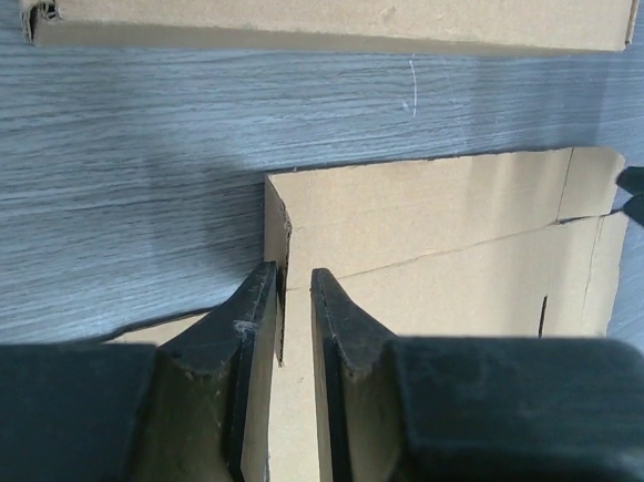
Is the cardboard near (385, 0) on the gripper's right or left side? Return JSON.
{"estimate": "right"}
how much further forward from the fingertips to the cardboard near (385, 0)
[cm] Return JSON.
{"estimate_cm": 5.5}
